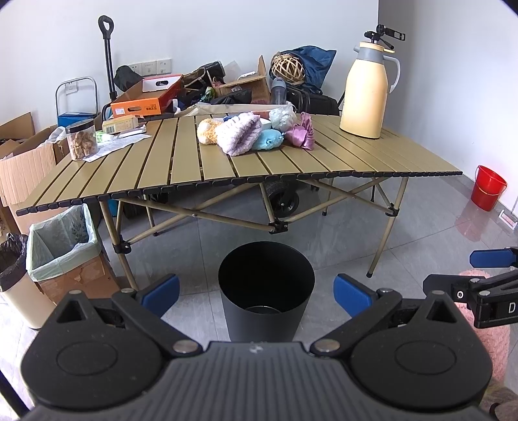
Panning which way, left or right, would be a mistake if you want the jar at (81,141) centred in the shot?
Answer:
right
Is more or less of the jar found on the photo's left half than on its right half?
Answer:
more
